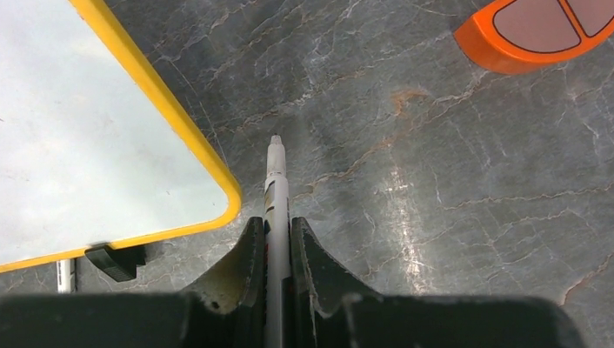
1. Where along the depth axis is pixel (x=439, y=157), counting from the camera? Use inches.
Depth: 8 inches.
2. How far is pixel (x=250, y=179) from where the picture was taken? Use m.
It's roughly 0.22 metres from the lens.
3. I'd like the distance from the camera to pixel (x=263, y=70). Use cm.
Somewhere near 21 centimetres.
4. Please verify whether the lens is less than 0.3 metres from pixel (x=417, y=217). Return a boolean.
true
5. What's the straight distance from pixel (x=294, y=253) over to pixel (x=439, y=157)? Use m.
It comes to 0.13 metres.
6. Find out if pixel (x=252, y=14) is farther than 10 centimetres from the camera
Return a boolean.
true
